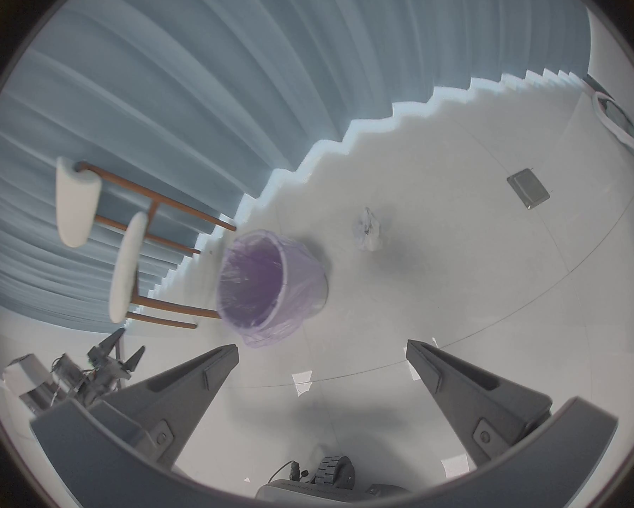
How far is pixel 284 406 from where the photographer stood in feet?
1.622

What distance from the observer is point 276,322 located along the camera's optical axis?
34.4 centimetres

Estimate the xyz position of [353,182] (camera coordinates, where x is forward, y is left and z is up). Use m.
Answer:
(0.617, -0.127, 0.252)

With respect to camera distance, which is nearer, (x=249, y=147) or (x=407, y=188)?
(x=407, y=188)

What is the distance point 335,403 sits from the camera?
1.410 ft

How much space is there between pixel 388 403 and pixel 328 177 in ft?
2.503

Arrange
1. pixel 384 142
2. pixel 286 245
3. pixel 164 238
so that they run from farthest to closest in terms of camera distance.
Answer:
pixel 164 238 > pixel 384 142 > pixel 286 245

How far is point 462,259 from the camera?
391 mm

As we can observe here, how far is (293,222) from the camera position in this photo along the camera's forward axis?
0.693 meters

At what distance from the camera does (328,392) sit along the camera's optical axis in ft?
1.479

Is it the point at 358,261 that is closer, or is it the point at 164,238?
the point at 358,261

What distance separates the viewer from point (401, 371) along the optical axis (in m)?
0.384

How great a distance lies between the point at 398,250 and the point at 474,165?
384mm

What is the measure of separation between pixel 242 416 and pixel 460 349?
81.0 cm

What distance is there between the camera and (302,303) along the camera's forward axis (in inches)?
15.67

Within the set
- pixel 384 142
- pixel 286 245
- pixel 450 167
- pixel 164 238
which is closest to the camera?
pixel 286 245

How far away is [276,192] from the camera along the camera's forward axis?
800 mm

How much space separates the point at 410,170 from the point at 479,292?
0.420 m

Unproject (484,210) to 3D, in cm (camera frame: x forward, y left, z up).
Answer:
(38.8, -46.5, 12.6)

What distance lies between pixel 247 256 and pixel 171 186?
0.494 metres

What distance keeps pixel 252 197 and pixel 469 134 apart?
0.905 m

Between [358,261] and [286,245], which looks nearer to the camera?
[286,245]

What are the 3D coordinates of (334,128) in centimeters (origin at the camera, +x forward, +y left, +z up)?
(59.9, -6.2, 46.7)
